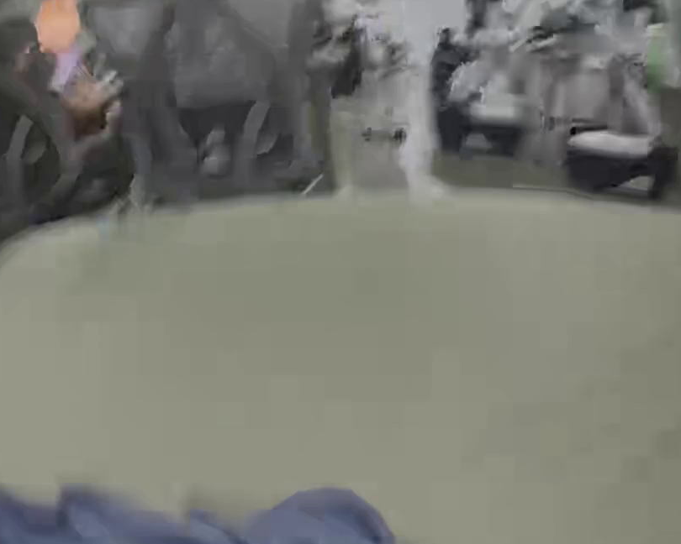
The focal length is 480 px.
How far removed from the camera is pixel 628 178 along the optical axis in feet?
8.184

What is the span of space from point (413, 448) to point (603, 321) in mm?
278

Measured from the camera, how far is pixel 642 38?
2172 millimetres

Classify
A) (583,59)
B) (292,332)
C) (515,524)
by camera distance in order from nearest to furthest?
1. (515,524)
2. (292,332)
3. (583,59)

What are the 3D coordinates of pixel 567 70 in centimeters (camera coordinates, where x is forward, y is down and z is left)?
(327.8, -161.5, -170.8)

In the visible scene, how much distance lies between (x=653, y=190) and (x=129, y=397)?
118.76 inches

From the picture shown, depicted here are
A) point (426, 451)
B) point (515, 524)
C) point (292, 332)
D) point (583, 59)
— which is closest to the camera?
point (515, 524)

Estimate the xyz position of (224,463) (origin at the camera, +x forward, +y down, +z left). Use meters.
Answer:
(0.314, 0.135, 0.083)

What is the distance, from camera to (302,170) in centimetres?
125.4

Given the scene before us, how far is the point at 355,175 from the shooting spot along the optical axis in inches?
119.65

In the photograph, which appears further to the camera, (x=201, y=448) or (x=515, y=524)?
(x=201, y=448)

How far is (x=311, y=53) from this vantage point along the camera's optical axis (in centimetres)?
102.2

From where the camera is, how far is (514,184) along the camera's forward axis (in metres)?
2.795

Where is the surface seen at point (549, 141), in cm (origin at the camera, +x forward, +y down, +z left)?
(336.5, -103.8, -154.9)

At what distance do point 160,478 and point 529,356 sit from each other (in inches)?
12.96

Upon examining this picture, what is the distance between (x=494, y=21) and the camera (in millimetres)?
3050

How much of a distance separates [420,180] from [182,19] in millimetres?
2194

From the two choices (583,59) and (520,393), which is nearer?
(520,393)

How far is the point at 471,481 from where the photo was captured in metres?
0.288

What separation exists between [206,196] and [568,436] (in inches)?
39.29

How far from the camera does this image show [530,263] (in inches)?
23.23

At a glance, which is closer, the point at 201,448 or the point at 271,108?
the point at 201,448

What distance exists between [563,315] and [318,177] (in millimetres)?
1002
